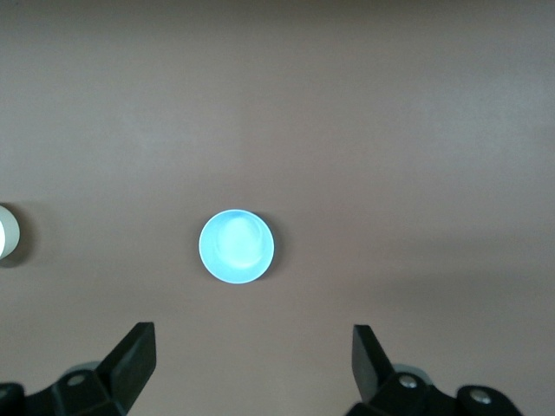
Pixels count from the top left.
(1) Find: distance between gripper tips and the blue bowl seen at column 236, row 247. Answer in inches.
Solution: approximately 16 in
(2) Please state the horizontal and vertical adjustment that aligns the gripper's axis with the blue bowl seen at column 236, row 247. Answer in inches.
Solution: 2 in to the left and 2 in down
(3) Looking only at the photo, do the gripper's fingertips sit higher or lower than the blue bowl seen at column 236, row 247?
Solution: lower
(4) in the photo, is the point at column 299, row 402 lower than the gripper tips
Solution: yes
